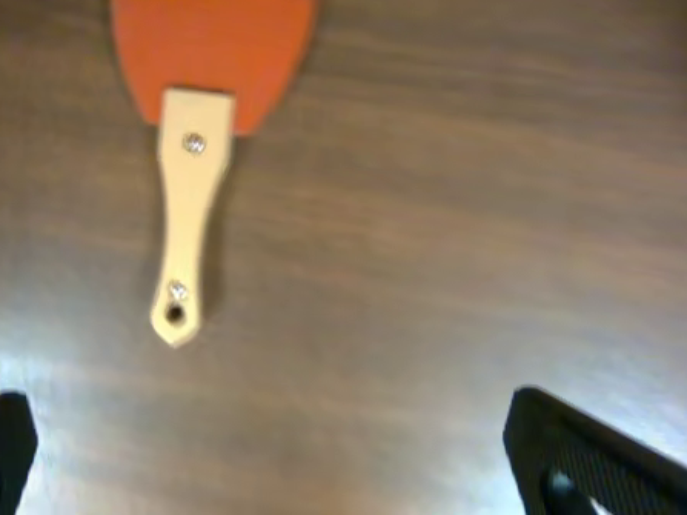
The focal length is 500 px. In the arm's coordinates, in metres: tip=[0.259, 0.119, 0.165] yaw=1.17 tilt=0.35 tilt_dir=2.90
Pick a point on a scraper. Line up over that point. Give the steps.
Scraper: at (192, 177)
Going straight down, the gripper lands at: (290, 267)
Gap right in the image ≈ -0.048 m
Gap up in the image ≈ 0.047 m
Image right, in the arm's axes = (cos(yaw), sin(yaw)) = (cos(1.17), sin(1.17)) = (0.390, 0.921)
Image up, in the arm's axes = (-sin(yaw), cos(yaw)) = (-0.921, 0.390)
Move = gap right × image right + gap up × image up = -0.048 × (0.390, 0.921) + 0.047 × (-0.921, 0.390) = (-0.062, -0.026) m
Goal = tip + move = (0.259, 0.119) + (-0.062, -0.026) = (0.197, 0.093) m
Length of the move = √((-0.062)² + (-0.026)²) = 0.067 m
Lined up before the move (within 0.02 m)? 0.067 ≥ 0.02, so no
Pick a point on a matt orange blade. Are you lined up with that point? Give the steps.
Matt orange blade: at (214, 31)
Going straight down, the gripper lands at: (290, 267)
Gap right in the image ≈ -0.037 m
Gap up in the image ≈ 0.117 m
Image right, in the arm's axes = (cos(yaw), sin(yaw)) = (cos(1.17), sin(1.17)) = (0.390, 0.921)
Image up, in the arm's axes = (-sin(yaw), cos(yaw)) = (-0.921, 0.390)
Move = gap right × image right + gap up × image up = -0.037 × (0.390, 0.921) + 0.117 × (-0.921, 0.390) = (-0.122, 0.012) m
Goal = tip + move = (0.259, 0.119) + (-0.122, 0.012) = (0.137, 0.131) m
Length of the move = √((-0.122)² + 0.012²) = 0.123 m
Lined up (within 0.02 m)? 0.123 ≥ 0.02, so no
